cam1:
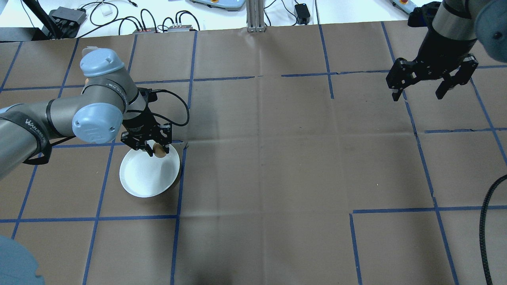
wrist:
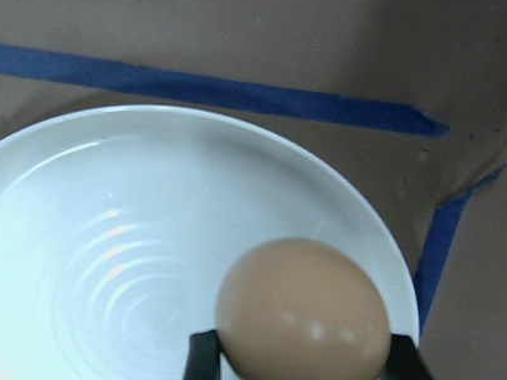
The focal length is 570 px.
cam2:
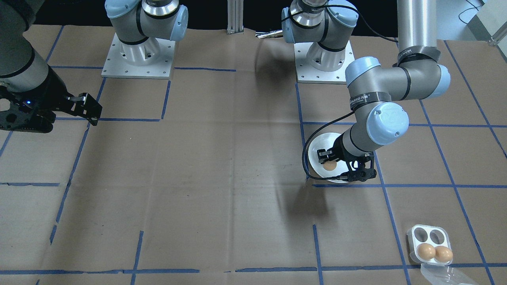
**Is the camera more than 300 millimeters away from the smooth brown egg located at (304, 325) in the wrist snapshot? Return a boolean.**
False

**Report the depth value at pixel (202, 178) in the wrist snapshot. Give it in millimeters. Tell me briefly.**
The distance from the camera to pixel (202, 178) in the wrist snapshot is 193 millimeters.

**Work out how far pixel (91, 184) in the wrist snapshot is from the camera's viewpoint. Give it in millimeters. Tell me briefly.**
In camera coordinates, pixel (91, 184) in the wrist snapshot has a depth of 194 millimeters.

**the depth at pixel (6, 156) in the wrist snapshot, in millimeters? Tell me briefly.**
Pixel (6, 156) in the wrist snapshot lies at roughly 185 millimeters from the camera.

